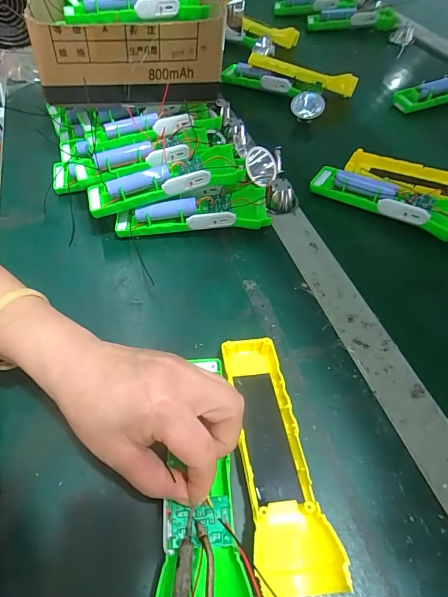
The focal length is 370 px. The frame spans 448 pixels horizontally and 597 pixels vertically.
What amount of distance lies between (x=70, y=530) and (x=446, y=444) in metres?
0.270

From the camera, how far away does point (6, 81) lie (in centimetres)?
62.2

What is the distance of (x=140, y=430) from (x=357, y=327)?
224 mm

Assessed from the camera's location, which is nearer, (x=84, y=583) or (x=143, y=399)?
(x=143, y=399)

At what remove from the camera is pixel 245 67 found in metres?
0.596

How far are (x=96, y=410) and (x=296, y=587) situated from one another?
16.0 centimetres

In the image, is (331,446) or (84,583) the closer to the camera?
(84,583)

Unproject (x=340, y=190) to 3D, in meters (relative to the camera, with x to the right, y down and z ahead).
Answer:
(0.131, -0.126, 0.439)

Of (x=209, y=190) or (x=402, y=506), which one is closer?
(x=402, y=506)

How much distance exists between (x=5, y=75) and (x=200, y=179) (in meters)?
0.521

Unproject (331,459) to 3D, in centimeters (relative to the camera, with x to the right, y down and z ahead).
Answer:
(7.5, 11.5, 27.7)

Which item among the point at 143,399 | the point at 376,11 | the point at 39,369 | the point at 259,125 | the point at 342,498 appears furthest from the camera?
the point at 376,11

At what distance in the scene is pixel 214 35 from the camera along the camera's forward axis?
387mm

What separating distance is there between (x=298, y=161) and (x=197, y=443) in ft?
1.835

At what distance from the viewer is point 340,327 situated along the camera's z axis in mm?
342

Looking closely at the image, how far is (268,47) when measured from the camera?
670 mm

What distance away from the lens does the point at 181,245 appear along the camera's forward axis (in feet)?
1.313

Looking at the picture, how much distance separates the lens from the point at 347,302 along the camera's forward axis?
0.358 metres

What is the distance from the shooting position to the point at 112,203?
372mm

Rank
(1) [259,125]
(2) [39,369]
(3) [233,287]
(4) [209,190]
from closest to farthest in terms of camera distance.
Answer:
(2) [39,369] < (3) [233,287] < (4) [209,190] < (1) [259,125]

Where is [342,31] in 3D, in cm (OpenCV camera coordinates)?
(24.0, -55.6, 78.5)

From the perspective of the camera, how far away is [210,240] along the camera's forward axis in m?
0.402

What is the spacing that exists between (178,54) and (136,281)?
0.851ft
